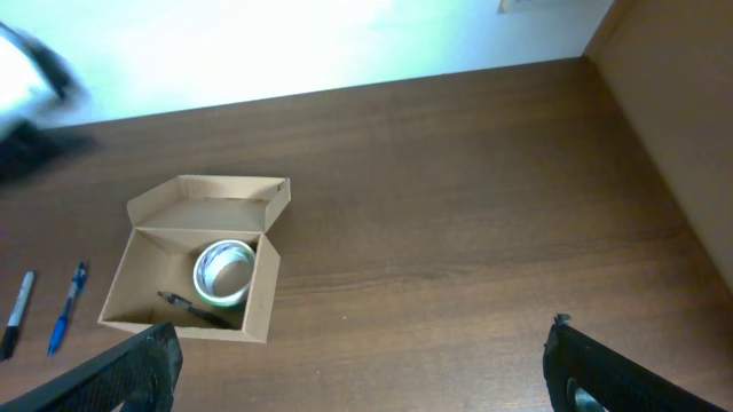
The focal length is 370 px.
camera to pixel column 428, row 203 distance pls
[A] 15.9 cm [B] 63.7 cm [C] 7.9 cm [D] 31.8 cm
[B] 63.7 cm

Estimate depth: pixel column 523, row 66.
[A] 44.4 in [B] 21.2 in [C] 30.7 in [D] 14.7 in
[C] 30.7 in

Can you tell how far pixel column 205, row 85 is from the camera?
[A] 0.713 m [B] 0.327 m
[A] 0.713 m

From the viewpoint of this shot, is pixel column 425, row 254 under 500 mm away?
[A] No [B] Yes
[A] No

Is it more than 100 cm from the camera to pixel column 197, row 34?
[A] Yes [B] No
[B] No

